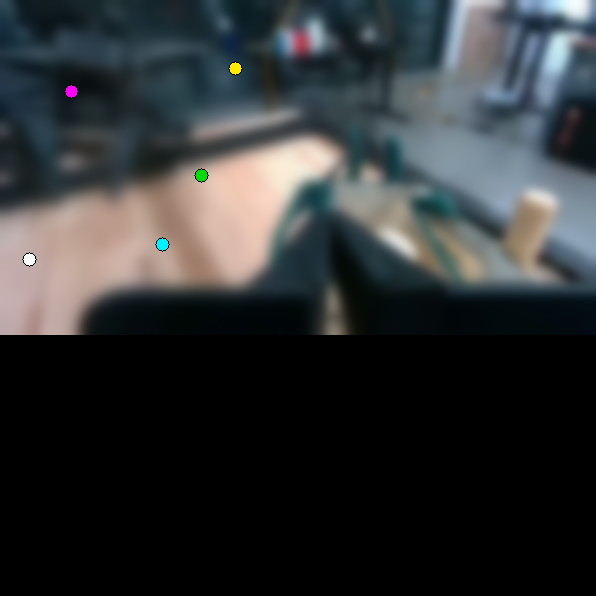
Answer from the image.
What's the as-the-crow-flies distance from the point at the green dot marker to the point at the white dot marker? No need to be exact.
0.26 m.
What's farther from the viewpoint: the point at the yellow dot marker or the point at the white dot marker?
The point at the yellow dot marker.
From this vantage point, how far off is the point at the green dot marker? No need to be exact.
0.55 m.
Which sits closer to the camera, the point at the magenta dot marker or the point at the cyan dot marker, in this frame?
The point at the magenta dot marker.
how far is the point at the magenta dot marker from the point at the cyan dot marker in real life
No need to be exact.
0.21 m.
